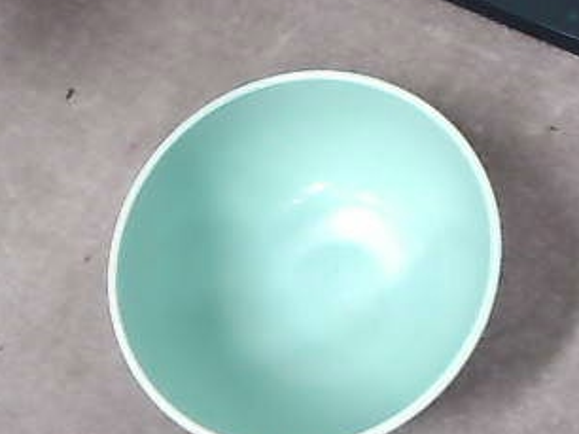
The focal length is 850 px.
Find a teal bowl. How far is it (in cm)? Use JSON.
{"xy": [307, 264], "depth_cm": 30.2}
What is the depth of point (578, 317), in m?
0.274
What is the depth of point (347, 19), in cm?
33.3
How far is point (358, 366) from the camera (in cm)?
28.0
